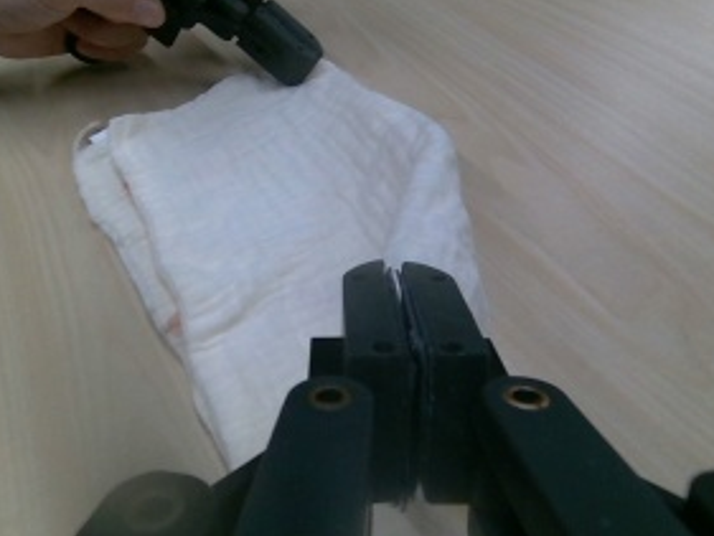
The real-world distance between the point at (344, 186) and the point at (257, 36) is approximately 104 millimetres.
The point at (344, 186) lies at roughly 240 millimetres from the camera.
Looking at the point at (257, 36) and the point at (585, 194), what sits nearer the lens is the point at (585, 194).
